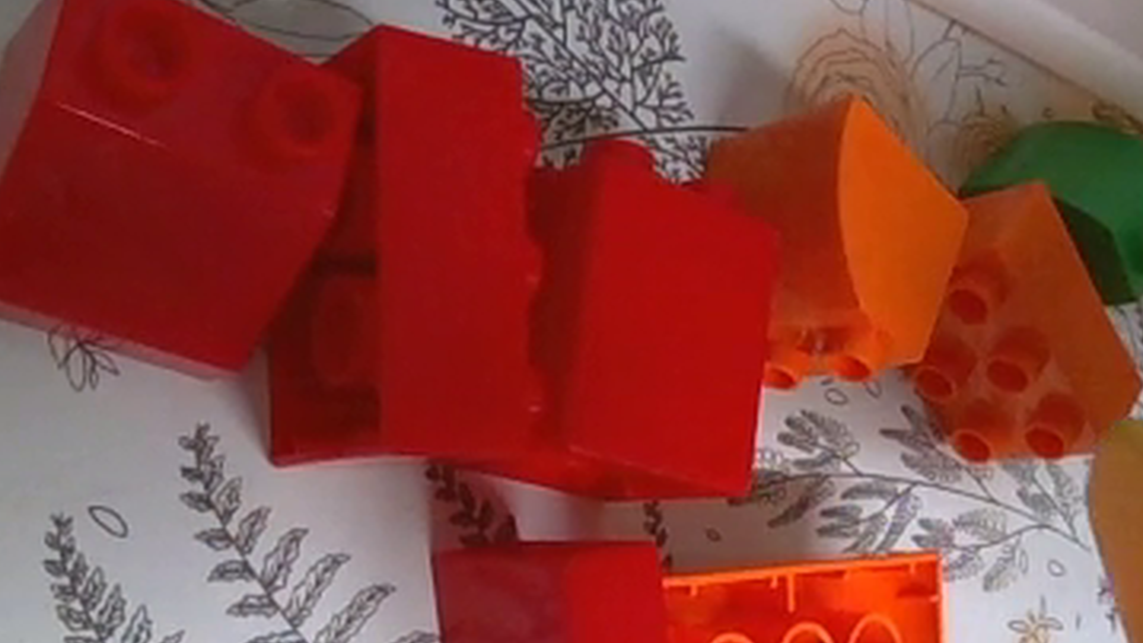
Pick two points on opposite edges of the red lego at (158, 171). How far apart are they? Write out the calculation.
Physical size ≈ 3.7 cm
Endpoints: (110, 340), (205, 13)
Apparent size = √((205 - 110)² + (340 - 13)²) = 341 px
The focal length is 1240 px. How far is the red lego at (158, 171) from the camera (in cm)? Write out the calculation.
Distance from the camera = focal length × physical size / apparent size = 1240 × 3.7 / 341 = 13.5 cm
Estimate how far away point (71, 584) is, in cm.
14.4
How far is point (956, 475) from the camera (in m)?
0.249
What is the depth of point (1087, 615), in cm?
27.8
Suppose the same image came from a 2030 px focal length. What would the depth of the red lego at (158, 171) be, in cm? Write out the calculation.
Distance from the camera = focal length × physical size / apparent size = 2030 × 3.7 / 341 = 22.0 cm
